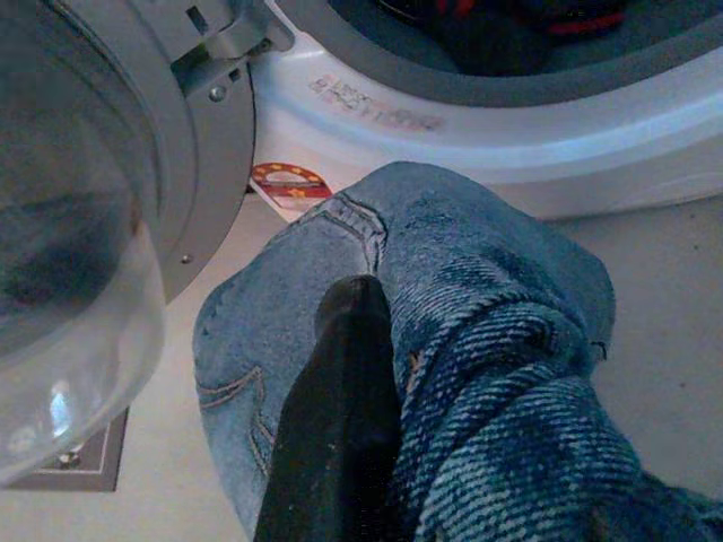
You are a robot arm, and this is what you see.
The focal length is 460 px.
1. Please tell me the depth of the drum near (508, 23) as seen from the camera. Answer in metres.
roughly 0.327 m
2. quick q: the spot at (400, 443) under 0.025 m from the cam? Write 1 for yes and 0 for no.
0
